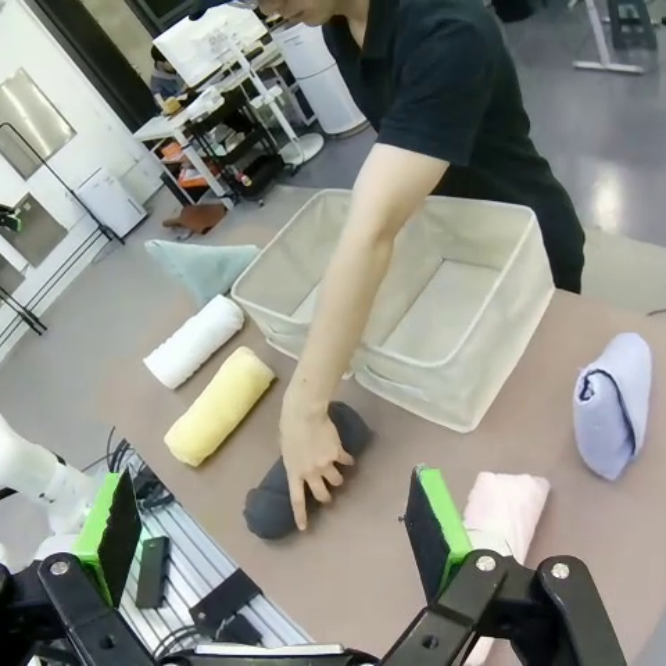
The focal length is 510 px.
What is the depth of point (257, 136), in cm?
317.3
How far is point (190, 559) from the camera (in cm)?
91.0
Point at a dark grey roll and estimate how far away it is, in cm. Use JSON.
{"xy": [268, 514], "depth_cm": 62.9}
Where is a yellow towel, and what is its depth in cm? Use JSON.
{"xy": [243, 378], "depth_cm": 82.8}
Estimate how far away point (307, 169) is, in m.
3.206
